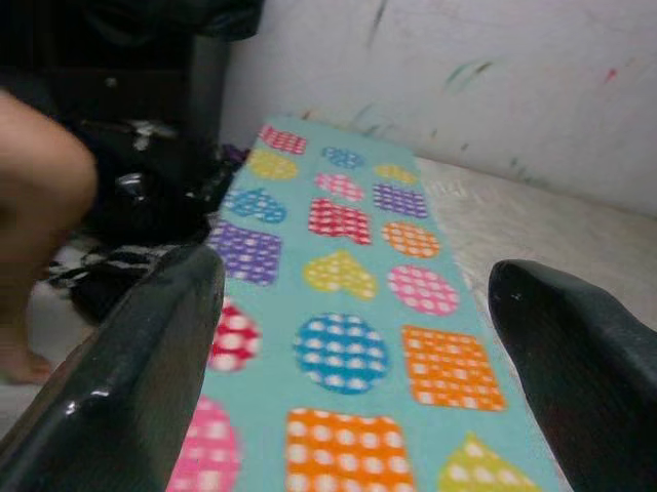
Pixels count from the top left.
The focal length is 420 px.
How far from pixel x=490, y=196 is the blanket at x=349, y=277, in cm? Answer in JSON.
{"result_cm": 69.5}

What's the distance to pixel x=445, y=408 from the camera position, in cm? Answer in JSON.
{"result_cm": 51.8}

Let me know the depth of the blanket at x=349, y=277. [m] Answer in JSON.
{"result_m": 0.693}

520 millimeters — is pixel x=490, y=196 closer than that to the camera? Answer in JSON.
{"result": false}

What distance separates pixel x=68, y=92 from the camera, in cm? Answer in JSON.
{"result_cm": 89.4}

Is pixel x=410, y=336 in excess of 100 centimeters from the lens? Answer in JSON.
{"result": false}

